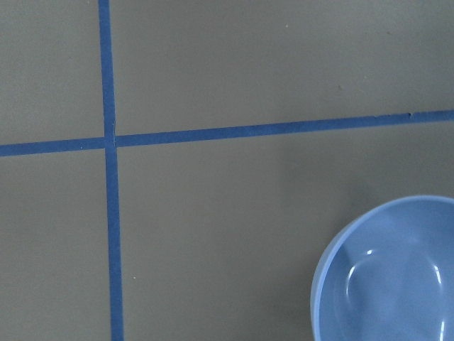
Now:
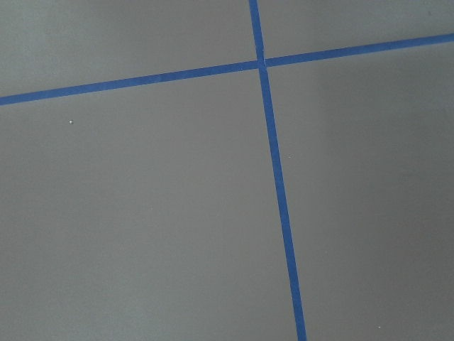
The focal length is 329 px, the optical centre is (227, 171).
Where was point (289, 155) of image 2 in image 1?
[138, 273]
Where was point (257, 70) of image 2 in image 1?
[103, 150]
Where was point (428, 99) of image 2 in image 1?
[332, 202]
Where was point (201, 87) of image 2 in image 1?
[23, 169]
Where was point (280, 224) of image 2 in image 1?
out of view
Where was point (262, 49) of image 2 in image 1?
[112, 124]
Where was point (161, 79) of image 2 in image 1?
out of view
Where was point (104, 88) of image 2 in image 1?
out of view
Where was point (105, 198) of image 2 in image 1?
out of view
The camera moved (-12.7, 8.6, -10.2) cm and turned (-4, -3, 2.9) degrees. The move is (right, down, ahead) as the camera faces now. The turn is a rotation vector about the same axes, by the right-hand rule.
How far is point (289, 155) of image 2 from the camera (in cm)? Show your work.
In image 1: (138, 273)
Lens distortion: small
Without the rotation = (138, 273) rotated by (4, 3, -2.9) degrees = (162, 251)
Parallax in x = 162 - 289 = -127 px
Pixels from centre = 162 - 227 = -65 px
Depth = (focal length * move right - pixels from centre * move ahead) / parallax = (329 * (-12.7) - (-65) * (-10.2)) / (-127) = (-4178.3 - 663) / (-127) = -4841.3 / (-127) = 38.1 cm
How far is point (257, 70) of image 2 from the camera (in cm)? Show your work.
In image 1: (103, 150)
Lens distortion: small
Without the rotation = (103, 150) rotated by (4, 3, -2.9) degrees = (120, 133)
Parallax in x = 120 - 257 = -137 px
Pixels from centre = 120 - 227 = -107 px
Depth = (focal length * move right - pixels from centre * move ahead) / parallax = (329 * (-12.7) - (-107) * (-10.2)) / (-137) = (-4178.3 - 1091.4) / (-137) = -5269.7 / (-137) = 38.5 cm
